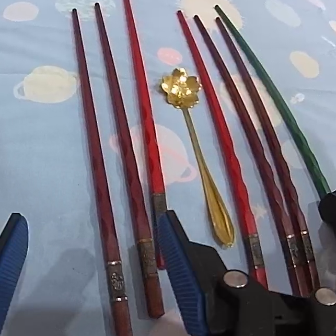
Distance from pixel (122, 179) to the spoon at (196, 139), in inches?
2.2 in

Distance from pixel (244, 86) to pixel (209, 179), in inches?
3.5 in

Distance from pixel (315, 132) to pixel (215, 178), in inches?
4.1 in

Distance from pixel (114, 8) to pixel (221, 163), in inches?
6.3 in

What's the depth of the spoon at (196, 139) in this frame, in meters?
0.202 m

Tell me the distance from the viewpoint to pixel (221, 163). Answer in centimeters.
19.8 cm

